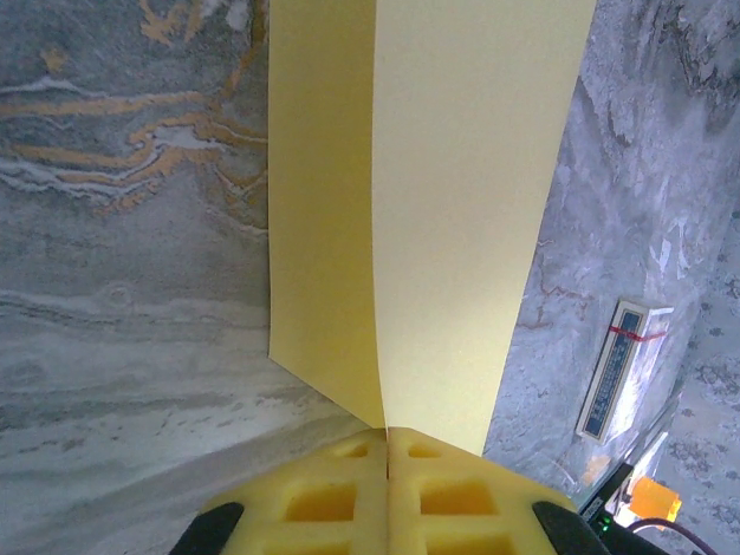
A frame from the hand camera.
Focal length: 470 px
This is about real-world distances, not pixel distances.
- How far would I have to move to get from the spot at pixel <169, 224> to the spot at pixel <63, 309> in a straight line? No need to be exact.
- 0.02 m
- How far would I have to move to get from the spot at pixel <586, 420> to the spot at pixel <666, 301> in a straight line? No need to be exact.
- 0.15 m
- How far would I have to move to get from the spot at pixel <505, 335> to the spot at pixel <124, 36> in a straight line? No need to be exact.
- 0.11 m
